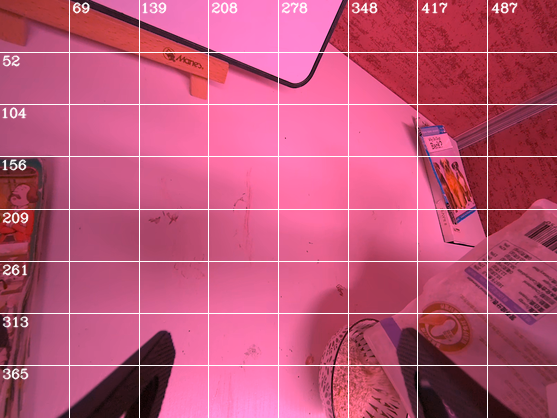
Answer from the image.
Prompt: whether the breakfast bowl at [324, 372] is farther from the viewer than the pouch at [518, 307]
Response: yes

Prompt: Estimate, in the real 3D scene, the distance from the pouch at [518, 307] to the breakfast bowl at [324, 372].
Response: 6.8 inches

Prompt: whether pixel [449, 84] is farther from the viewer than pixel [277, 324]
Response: yes

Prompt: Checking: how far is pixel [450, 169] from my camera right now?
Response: 22.7 inches

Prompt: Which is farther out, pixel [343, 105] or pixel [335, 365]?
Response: pixel [343, 105]

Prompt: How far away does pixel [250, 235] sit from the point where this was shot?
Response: 10.7 inches

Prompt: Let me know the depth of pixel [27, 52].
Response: 8.3 inches

